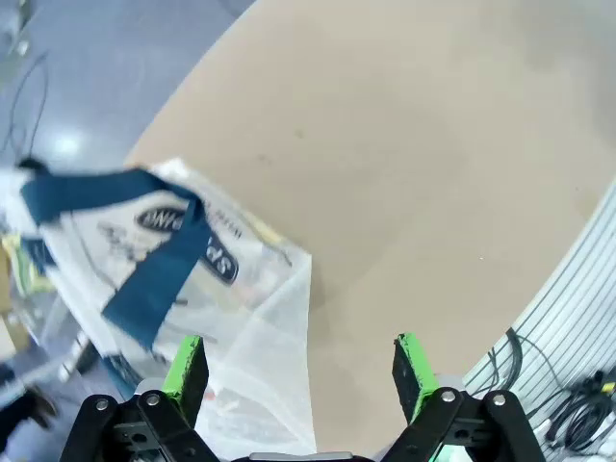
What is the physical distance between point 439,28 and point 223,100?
0.324m

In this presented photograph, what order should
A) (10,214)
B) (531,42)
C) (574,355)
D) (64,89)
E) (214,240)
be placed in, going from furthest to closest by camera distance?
(64,89) → (574,355) → (531,42) → (214,240) → (10,214)

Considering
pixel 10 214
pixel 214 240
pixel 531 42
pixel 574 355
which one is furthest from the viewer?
pixel 574 355

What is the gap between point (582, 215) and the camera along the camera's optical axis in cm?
40.9

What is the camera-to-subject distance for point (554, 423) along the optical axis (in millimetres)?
565

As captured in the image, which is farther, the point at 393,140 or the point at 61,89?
the point at 61,89

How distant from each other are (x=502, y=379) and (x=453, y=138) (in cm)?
48.8

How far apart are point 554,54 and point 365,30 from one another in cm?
30.2

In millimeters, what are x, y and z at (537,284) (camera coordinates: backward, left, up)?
(-429, -334, -71)

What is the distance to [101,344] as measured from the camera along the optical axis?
19.8 cm

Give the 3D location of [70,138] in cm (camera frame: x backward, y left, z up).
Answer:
(-146.5, 122.5, 50.4)

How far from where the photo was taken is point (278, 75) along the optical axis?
443 millimetres

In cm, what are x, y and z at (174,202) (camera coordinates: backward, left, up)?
(-34.8, 14.0, 3.5)

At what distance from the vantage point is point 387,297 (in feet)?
1.494

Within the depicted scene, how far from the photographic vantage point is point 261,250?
423 mm

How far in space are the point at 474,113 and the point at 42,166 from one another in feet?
6.607

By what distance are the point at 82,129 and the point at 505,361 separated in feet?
6.321

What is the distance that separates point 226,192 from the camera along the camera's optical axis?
18.35 inches

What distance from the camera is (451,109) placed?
420 mm

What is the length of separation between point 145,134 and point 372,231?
361 millimetres

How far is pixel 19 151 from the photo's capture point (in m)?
1.515

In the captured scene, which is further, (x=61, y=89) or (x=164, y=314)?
(x=61, y=89)

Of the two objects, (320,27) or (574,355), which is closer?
(320,27)
